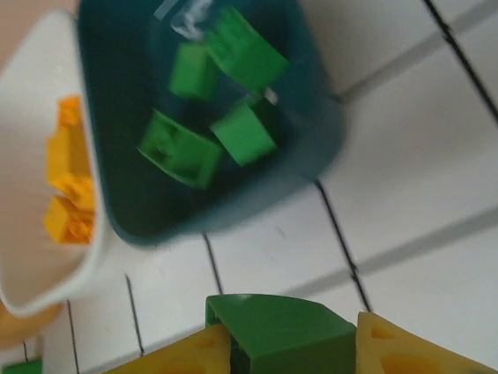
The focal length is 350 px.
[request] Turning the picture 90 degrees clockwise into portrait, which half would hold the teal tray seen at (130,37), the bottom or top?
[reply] Top.
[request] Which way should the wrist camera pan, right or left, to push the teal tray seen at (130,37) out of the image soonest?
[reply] Right.
